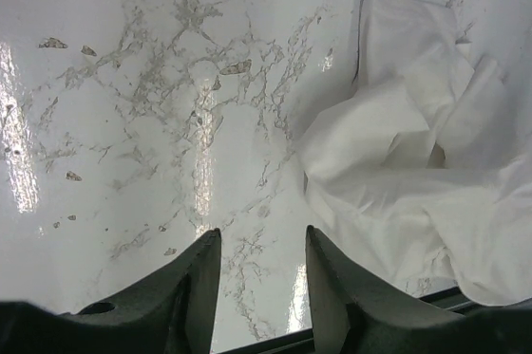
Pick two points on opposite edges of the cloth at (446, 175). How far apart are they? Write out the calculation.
Actual span: about 26.0 cm
Edges: (401, 280), (496, 64)
Apparent span = sqrt((496 - 401)^2 + (280 - 64)^2) = 236 px
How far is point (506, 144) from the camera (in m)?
0.464
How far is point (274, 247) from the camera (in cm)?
37.8
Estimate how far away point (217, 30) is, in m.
0.275
